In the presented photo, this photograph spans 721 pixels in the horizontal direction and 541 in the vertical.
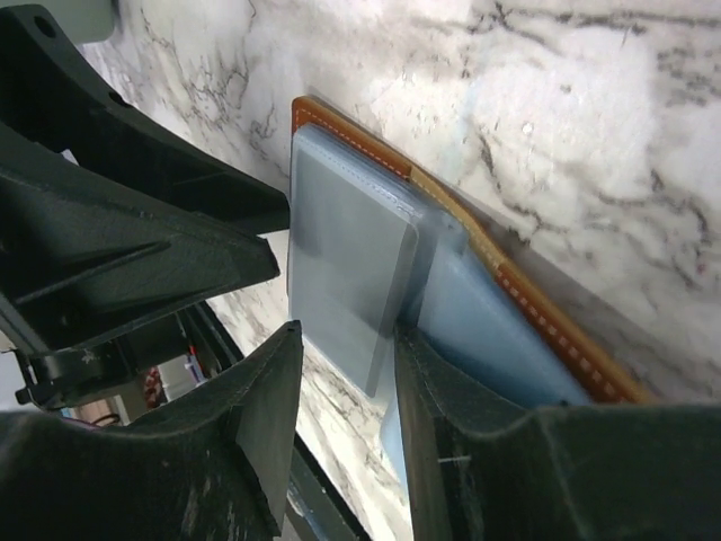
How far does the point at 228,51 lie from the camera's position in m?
0.201

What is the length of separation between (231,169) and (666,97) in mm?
150

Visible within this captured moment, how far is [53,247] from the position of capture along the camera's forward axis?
137 mm

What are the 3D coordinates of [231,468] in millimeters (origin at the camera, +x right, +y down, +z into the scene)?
(-22, 32, 72)

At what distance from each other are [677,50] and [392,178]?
0.074 m

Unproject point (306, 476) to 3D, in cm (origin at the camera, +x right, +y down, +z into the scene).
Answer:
(-4.3, 15.1, 32.8)

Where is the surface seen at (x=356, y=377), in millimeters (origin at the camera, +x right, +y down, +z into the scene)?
(-3, 42, 181)

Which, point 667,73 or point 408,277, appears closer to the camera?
point 667,73

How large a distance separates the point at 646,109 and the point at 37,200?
6.06 inches

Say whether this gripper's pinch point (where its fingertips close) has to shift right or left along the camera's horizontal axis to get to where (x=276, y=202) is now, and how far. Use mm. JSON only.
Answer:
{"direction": "left", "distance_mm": 31}

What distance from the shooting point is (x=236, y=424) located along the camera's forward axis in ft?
0.243

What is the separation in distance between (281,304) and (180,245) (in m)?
0.113

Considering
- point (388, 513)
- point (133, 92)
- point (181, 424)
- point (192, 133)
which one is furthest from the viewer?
point (133, 92)

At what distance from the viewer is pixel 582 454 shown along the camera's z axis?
0.101 feet

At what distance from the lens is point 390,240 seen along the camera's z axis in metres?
0.132

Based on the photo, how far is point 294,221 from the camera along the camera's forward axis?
173mm

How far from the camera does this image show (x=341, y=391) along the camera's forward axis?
0.734 ft

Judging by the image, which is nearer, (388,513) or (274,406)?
(274,406)

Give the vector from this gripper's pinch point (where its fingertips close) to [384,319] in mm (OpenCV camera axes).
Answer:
(13, -4, 1)

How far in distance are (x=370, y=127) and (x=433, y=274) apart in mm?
52

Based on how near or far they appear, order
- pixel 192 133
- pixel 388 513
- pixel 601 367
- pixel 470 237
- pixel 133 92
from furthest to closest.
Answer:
pixel 133 92 → pixel 192 133 → pixel 388 513 → pixel 470 237 → pixel 601 367

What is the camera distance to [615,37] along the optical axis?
78 millimetres

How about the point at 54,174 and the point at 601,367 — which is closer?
the point at 601,367

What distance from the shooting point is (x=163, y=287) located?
5.93 inches

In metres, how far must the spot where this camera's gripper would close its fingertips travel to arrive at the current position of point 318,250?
0.035

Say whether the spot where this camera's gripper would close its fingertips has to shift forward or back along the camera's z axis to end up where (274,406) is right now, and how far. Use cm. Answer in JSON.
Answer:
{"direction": "back", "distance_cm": 4.7}
